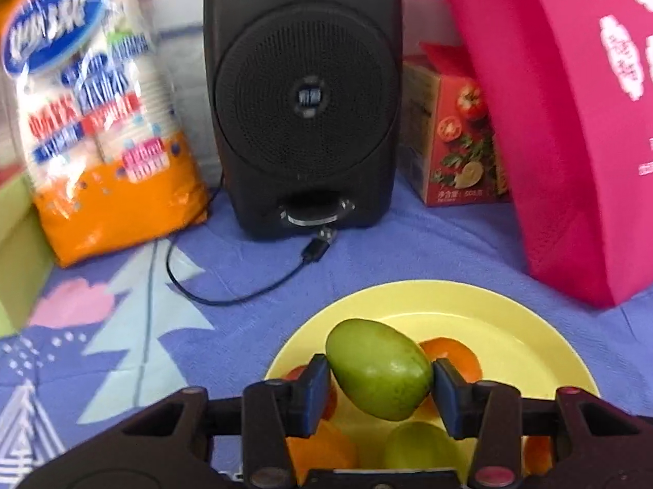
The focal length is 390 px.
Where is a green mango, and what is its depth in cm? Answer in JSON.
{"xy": [382, 370], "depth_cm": 13.6}
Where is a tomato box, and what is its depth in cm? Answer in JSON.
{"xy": [450, 159], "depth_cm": 29.5}
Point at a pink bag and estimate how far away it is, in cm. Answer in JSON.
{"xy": [582, 31], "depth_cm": 19.3}
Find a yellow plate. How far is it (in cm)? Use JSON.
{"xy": [519, 349], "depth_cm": 22.3}
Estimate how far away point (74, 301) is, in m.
0.22
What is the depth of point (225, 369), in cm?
20.1
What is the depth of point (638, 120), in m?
0.23
